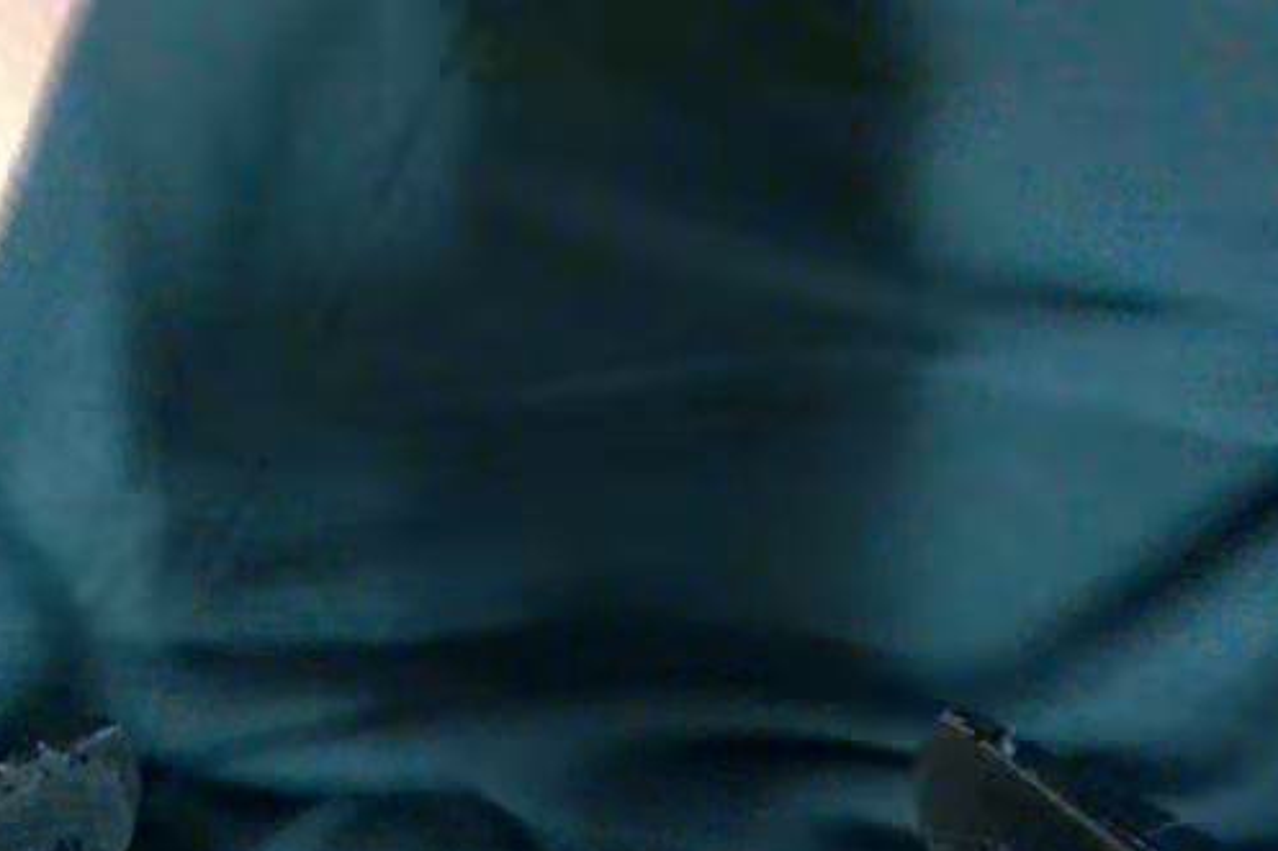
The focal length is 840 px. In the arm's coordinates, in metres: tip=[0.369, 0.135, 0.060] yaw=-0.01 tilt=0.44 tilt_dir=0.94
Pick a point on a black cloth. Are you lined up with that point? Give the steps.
Black cloth: at (600, 386)
Where the gripper would land: (418, 587)
Error right in the picture ≈ 0.038 m
Error up in the picture ≈ 0.042 m
Picture right, in the arm's axes = (cos(yaw), sin(yaw)) = (cos(-0.01), sin(-0.01)) = (1.000, -0.010)
Picture up, in the arm's axes = (-sin(yaw), cos(yaw)) = (0.010, 1.000)
Move = error right * picture right + error up * picture up = 0.038 * (1.000, -0.010) + 0.042 * (0.010, 1.000) = (0.038, 0.042) m
Goal = tip + move = (0.369, 0.135) + (0.038, 0.042) = (0.407, 0.177) m
Distance to move = sqrt(0.038^2 + 0.042^2) = 0.057 m
Lined up (within 0.02 m)? 0.057 >= 0.02, so no
